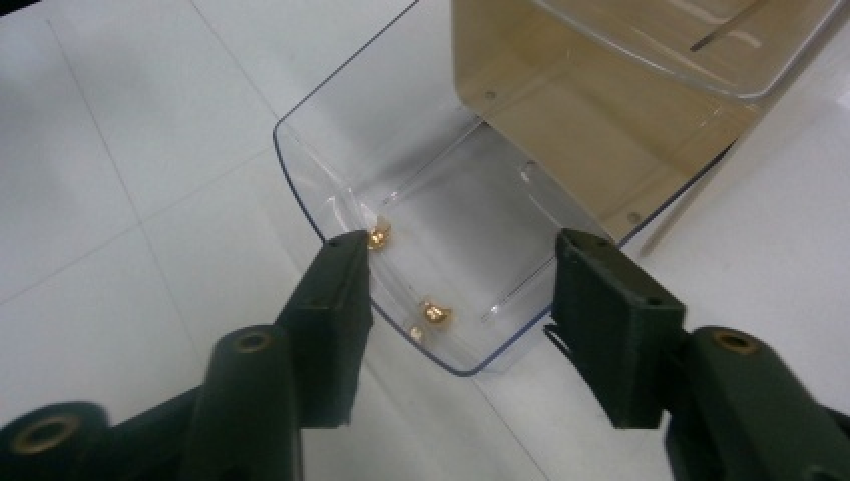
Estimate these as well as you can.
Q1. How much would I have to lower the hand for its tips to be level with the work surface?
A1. 81 millimeters

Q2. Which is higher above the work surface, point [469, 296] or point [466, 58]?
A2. Point [466, 58]

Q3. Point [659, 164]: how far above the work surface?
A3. 17 millimeters

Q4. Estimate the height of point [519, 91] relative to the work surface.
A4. 17 millimeters

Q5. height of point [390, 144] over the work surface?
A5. 0 millimeters

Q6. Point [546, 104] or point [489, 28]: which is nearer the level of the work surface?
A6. Point [546, 104]

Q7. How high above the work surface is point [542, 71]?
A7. 18 millimeters

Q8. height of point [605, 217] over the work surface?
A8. 17 millimeters

